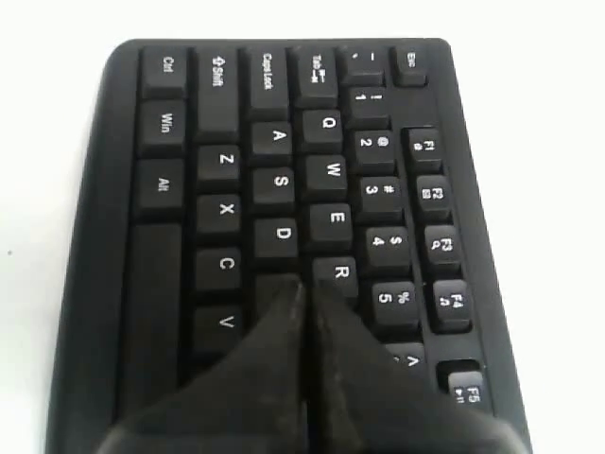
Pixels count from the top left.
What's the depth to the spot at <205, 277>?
14.9 cm
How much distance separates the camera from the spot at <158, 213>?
15.7 cm
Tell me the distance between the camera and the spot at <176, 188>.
16.0 cm
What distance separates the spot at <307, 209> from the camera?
16.0 cm
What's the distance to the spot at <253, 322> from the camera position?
14.7 cm
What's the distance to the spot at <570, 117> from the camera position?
20.9 cm
